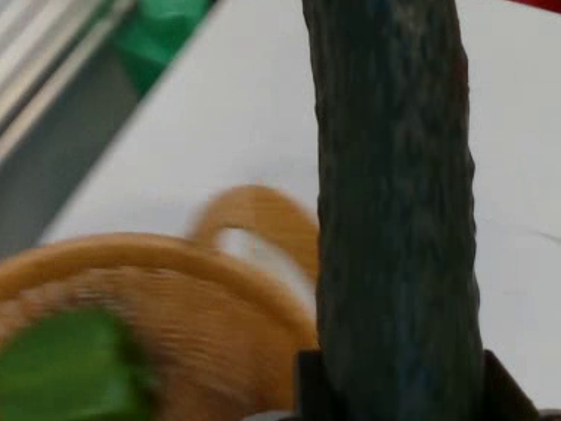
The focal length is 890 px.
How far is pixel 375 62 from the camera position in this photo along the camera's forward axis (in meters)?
0.147

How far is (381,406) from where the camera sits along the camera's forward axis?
5.78 inches

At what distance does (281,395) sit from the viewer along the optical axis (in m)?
0.461

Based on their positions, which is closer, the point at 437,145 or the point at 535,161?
the point at 437,145

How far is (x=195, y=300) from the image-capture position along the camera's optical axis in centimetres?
48.0

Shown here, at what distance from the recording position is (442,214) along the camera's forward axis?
148 mm

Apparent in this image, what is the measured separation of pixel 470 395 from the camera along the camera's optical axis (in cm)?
15.0

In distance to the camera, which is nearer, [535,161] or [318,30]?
[318,30]

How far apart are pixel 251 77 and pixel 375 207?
50.6cm

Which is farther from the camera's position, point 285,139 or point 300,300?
point 285,139

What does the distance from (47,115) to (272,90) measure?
0.222 metres

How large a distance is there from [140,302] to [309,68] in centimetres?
23.5

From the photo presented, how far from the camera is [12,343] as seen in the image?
451 millimetres

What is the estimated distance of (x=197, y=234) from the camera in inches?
17.42

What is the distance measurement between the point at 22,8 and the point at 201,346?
1.295 ft

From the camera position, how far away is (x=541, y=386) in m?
0.490

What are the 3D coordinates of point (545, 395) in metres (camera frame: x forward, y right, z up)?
(0.487, 0.142, -0.099)

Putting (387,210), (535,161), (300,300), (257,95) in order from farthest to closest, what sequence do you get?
1. (257,95)
2. (535,161)
3. (300,300)
4. (387,210)

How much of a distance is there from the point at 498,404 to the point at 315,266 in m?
0.242

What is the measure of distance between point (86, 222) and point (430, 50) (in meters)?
0.472

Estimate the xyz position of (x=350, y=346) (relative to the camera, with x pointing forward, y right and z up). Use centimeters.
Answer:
(15.0, 1.2, -2.3)

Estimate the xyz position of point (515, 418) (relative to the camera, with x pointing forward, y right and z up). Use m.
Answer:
(0.144, 0.037, -0.033)

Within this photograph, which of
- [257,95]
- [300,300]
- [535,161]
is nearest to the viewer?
[300,300]
